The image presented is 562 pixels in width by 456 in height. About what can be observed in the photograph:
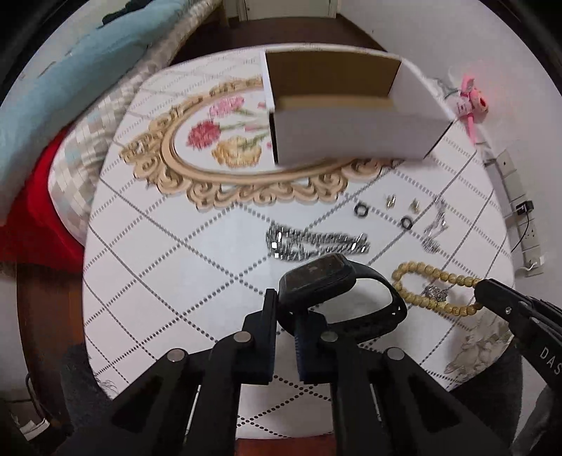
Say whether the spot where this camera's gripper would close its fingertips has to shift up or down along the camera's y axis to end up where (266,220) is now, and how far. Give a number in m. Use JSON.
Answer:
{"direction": "up", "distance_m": 0.051}

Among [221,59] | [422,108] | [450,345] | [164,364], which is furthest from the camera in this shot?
[221,59]

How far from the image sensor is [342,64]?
0.615 feet

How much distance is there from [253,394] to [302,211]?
168mm

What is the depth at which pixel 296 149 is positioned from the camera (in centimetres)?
18.8

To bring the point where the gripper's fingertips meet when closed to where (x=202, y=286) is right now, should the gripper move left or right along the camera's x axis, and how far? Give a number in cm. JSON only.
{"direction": "left", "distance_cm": 6.9}

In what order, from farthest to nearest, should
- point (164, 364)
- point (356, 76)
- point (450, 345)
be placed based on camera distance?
point (356, 76) > point (450, 345) > point (164, 364)

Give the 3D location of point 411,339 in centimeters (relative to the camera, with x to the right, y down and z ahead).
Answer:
(11.6, 9.2, 15.4)

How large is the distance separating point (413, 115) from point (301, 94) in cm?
15.0

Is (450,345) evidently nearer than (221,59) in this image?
Yes

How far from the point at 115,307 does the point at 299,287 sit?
0.203m

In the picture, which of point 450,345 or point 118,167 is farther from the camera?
point 118,167

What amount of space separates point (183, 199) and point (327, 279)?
6.55 inches

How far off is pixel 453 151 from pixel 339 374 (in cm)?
30.8

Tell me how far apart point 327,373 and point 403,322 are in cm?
13.4

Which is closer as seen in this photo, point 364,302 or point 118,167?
point 364,302

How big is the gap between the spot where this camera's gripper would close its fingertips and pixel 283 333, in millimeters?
52

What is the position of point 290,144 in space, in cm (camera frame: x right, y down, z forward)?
(0.6, -8.4, 17.9)

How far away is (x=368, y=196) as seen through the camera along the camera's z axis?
191 mm

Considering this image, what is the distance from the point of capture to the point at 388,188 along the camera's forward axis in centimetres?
19.3

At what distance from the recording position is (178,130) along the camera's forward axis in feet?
0.735

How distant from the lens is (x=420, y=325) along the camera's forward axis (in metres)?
0.157

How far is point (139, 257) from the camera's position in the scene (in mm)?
181

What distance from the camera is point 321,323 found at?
0.086 meters

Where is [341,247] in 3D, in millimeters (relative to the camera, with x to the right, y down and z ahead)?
(50, 8, 179)

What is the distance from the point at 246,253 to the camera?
18.0 cm

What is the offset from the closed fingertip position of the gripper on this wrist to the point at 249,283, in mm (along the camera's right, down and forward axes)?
(-27, 2, 43)
